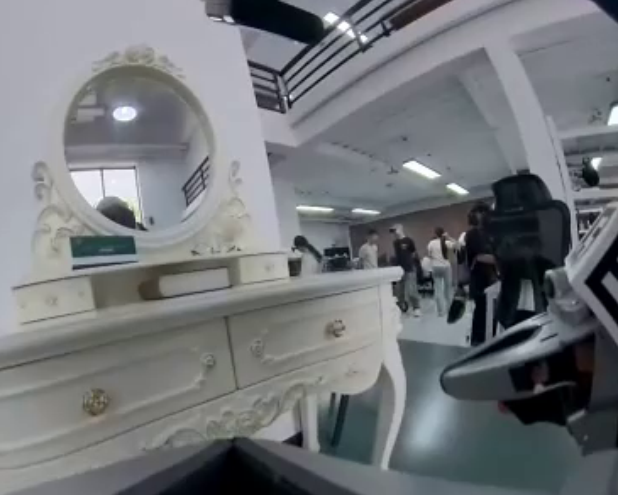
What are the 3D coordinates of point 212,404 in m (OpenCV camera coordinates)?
(-0.127, 0.218, 0.294)

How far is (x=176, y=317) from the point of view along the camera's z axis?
0.885 feet

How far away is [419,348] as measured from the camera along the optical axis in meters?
2.161

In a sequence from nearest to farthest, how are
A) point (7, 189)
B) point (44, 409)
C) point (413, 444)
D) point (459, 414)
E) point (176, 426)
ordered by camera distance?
1. point (44, 409)
2. point (176, 426)
3. point (7, 189)
4. point (413, 444)
5. point (459, 414)

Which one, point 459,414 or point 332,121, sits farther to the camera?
point 332,121

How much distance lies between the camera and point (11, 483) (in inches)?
2.79

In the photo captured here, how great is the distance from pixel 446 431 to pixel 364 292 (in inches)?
37.83

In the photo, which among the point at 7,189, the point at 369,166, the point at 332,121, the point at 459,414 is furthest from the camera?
the point at 369,166

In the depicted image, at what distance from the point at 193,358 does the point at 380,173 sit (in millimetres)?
4507

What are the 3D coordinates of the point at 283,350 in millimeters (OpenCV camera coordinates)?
(-36, 165, 394)

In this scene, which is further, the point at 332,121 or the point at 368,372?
the point at 332,121

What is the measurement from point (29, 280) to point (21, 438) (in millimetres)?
342

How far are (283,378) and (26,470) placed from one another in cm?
39.5

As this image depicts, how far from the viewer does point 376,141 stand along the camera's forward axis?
3375mm

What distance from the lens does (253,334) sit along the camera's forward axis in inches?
14.27

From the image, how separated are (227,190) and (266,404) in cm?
63.4

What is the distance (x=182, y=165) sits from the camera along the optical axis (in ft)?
2.339

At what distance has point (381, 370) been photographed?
605 millimetres

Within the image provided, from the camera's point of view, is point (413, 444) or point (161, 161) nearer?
point (161, 161)

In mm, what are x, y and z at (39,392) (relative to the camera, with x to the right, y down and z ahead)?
(-273, 136, 138)

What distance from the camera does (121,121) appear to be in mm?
603

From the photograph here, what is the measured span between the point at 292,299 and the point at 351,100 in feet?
8.561

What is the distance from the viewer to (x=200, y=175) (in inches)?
29.47
